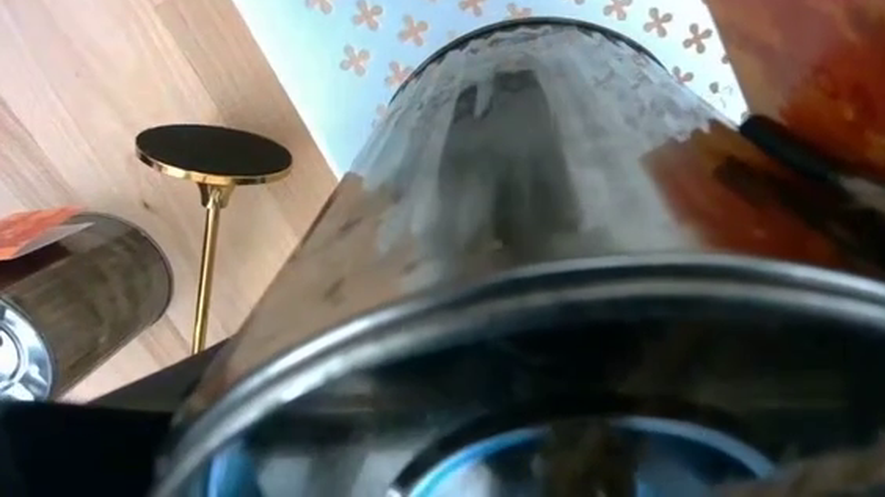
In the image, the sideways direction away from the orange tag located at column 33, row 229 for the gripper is right.
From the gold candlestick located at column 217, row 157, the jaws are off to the right as seen in the photo.
